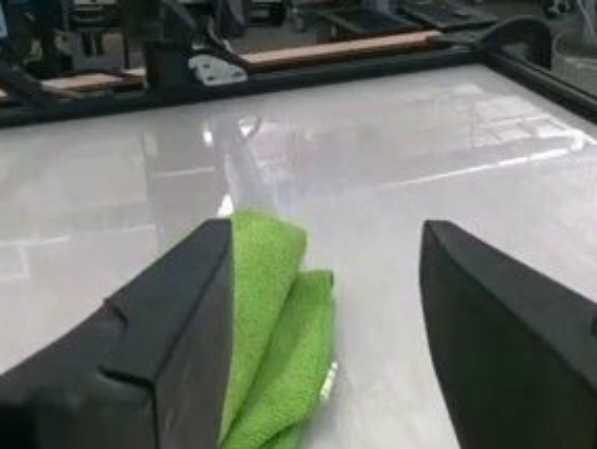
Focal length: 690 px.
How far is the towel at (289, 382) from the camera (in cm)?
32.9
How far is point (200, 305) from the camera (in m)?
0.08
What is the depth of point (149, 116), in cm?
71.9
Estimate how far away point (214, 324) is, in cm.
8.6
